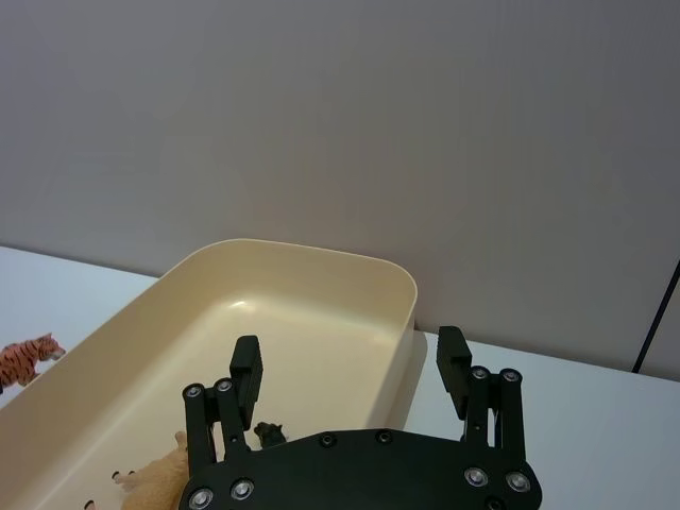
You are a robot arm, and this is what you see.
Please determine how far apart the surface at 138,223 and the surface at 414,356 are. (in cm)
About 36.5 cm apart.

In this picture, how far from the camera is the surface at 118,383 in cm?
Somewhere near 37.4 cm.

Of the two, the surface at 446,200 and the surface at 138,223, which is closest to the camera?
the surface at 446,200

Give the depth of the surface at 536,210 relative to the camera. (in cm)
About 30.4 cm from the camera.

